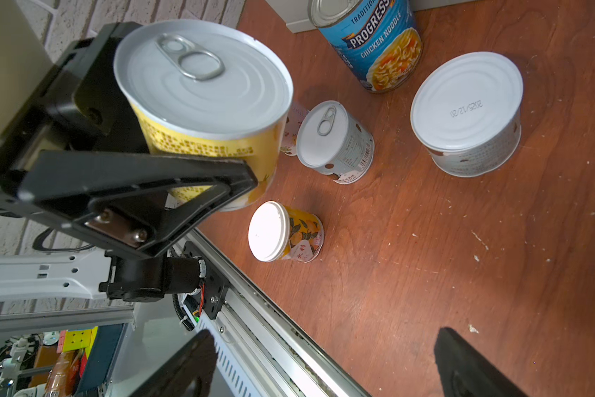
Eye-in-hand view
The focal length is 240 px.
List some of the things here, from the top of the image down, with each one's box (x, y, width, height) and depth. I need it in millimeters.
1. blue soup can: [308, 0, 115, 93]; 236 mm
2. short white can: [410, 52, 113, 125]; 180 mm
3. short white can: [296, 100, 78, 84]; 259 mm
4. orange cup with lid: [248, 201, 76, 61]; 265 mm
5. yellow plastic block: [62, 329, 30, 23]; 692 mm

